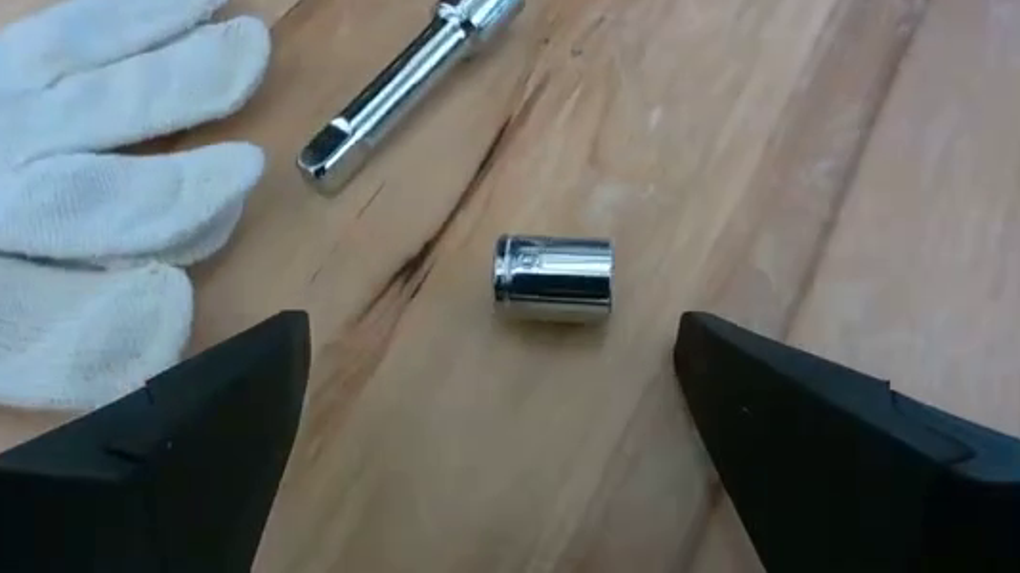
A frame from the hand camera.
Query: Am I right that the small silver socket @ (556, 279) is wider than 40 millimetres? Return a boolean.
Result: False
Query: i need the depth for the small silver socket @ (556, 279)
Result: Around 111 millimetres
Query: How far from the camera would you say the silver extension bar @ (402, 73) is?
Result: Around 145 millimetres
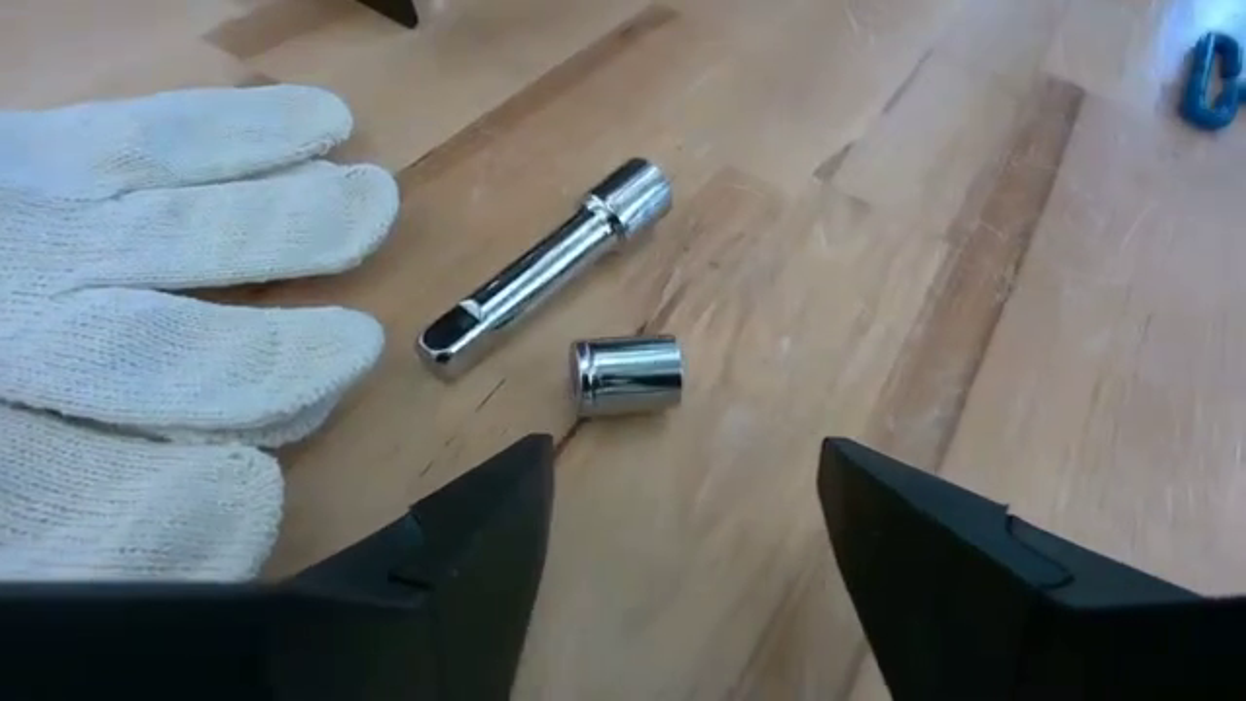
Query: i need the depth for the white glove @ (158, 332)
Result: Around 117 millimetres
Query: How far from the camera would you say the silver extension bar @ (538, 275) is?
Result: Around 139 millimetres
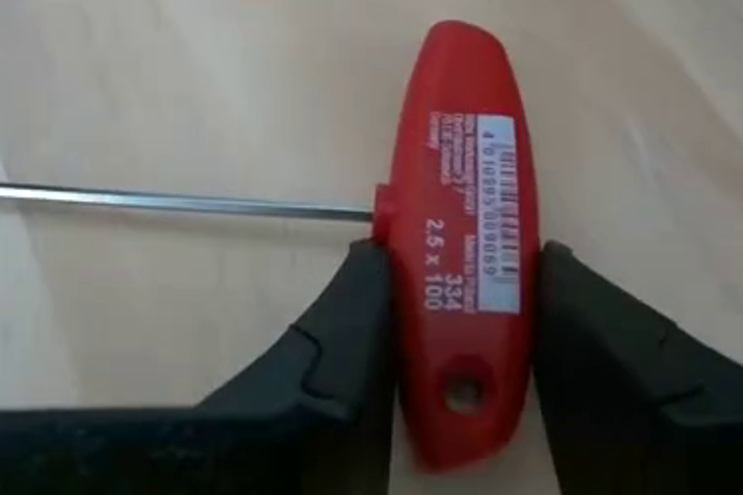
Query: i need the depth for the red T-handle key @ (456, 236)
Result: Around 89 millimetres
